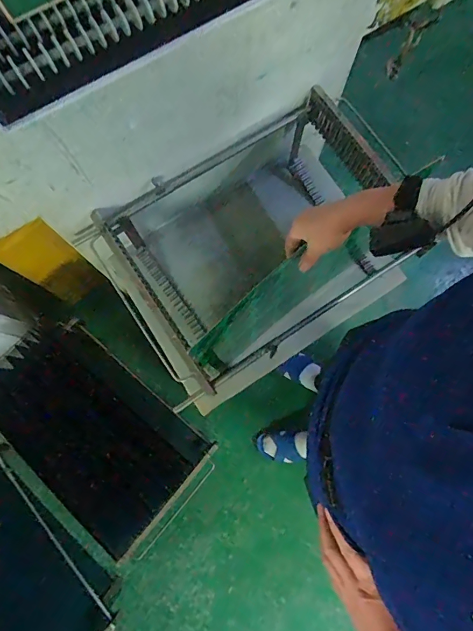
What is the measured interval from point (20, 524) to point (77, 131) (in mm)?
1160

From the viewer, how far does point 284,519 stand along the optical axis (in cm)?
145.2

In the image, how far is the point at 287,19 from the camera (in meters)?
0.708

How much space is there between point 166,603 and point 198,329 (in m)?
1.008

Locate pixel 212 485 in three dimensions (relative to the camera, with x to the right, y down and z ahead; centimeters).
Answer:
(-8.3, 60.2, 144.1)

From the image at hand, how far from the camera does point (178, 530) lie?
1402 millimetres

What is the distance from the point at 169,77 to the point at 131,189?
0.249 metres

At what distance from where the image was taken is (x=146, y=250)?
1029 mm

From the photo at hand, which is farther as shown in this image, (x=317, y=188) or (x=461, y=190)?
(x=317, y=188)

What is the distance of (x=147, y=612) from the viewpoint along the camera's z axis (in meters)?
1.359

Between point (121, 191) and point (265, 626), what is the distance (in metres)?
1.459

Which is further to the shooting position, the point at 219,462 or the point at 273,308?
the point at 219,462

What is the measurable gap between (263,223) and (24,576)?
1192 millimetres

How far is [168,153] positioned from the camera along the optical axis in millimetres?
830

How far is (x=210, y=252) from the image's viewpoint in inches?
43.93

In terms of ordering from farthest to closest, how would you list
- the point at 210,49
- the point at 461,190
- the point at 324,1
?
the point at 324,1 → the point at 210,49 → the point at 461,190

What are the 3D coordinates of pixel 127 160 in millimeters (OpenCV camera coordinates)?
(-204, -293, 760)

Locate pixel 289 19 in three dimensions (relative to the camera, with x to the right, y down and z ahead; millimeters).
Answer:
(95, -529, 714)

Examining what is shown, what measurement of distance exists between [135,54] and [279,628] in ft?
5.504

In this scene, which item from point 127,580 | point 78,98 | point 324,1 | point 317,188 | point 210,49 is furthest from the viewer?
point 127,580

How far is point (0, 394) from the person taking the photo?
1.161m

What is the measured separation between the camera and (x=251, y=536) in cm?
143.2
